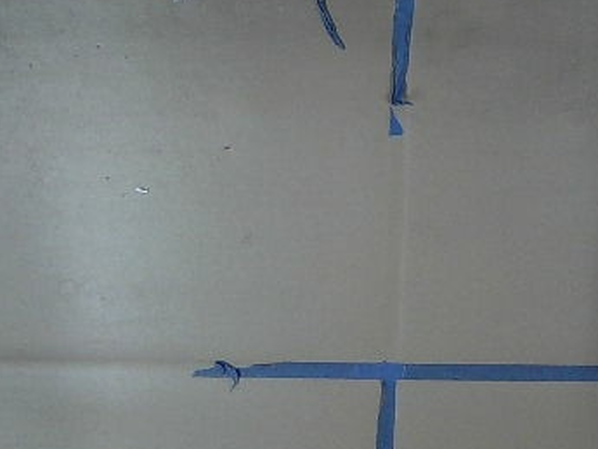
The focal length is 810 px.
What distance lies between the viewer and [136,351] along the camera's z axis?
474 mm

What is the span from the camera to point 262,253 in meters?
0.457

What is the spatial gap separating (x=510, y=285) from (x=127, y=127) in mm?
232

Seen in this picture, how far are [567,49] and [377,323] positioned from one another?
0.607ft

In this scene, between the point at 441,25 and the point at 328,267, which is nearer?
the point at 441,25

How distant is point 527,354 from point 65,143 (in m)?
0.288

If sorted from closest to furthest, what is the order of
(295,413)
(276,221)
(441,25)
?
(441,25), (276,221), (295,413)

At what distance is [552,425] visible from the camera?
48.1cm

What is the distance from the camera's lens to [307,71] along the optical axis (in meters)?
0.429

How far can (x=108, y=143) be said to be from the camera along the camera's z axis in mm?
442

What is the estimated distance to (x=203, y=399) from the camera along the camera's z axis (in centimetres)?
48.1

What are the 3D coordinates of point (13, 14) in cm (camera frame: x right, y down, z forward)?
(-15.1, -11.1, 42.4)

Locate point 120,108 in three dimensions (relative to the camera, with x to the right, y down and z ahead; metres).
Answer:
(-0.096, -0.063, 0.437)

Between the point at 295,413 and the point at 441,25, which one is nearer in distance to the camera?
the point at 441,25

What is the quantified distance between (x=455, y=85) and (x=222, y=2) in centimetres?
13.1

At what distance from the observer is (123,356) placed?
0.475 meters

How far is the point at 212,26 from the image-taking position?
0.424m

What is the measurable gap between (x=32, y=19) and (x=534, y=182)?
285mm

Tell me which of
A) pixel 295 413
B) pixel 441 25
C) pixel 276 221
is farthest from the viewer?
pixel 295 413

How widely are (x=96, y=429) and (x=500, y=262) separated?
0.840ft

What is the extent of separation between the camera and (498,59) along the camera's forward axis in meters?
0.425

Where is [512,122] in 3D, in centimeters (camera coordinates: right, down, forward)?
(11.6, -5.6, 43.4)

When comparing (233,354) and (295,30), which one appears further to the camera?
(233,354)
